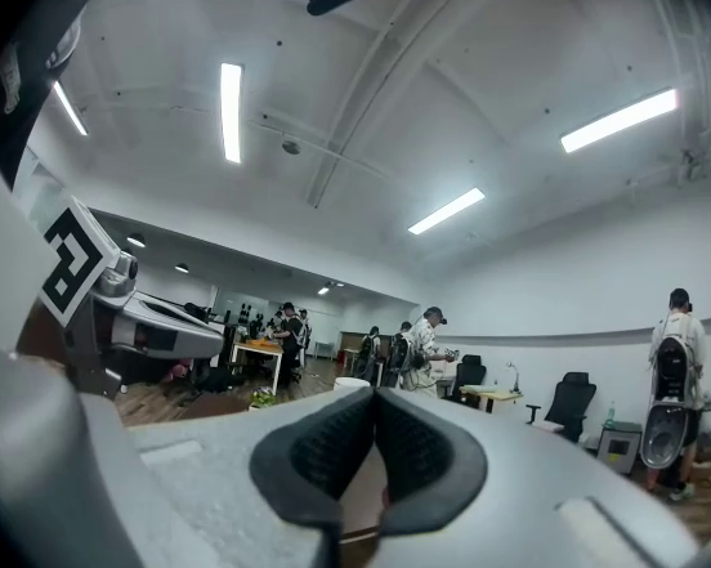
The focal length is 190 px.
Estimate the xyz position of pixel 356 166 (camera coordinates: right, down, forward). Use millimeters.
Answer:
(-19, -1611, 2472)

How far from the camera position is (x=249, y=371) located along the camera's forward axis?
3.669 meters

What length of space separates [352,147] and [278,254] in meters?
1.870

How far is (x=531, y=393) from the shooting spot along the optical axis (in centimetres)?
168.1

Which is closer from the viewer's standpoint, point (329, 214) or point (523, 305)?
point (523, 305)

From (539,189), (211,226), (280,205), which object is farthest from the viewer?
(280,205)

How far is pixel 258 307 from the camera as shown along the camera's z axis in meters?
5.232

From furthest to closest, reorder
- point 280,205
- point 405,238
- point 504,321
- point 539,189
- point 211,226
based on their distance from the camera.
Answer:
point 405,238
point 280,205
point 211,226
point 504,321
point 539,189

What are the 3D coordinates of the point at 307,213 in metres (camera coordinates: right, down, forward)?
(-0.853, -1.234, 3.301)

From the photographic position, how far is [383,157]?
224.8cm

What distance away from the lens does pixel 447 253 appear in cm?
355.5

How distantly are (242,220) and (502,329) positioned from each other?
428.4 centimetres

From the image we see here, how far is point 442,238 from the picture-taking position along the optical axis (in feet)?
11.435

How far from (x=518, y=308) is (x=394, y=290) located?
7.245ft

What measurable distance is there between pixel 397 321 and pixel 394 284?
1.926 metres

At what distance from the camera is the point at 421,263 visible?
4.193 metres

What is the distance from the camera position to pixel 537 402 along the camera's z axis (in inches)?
61.39

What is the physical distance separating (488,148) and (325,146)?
1.940 meters

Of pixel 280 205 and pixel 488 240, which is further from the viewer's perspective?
pixel 280 205

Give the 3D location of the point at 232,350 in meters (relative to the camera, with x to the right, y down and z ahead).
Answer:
(-1.833, 0.957, 2.574)

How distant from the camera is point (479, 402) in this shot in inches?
85.59

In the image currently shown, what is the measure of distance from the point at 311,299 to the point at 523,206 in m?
5.144
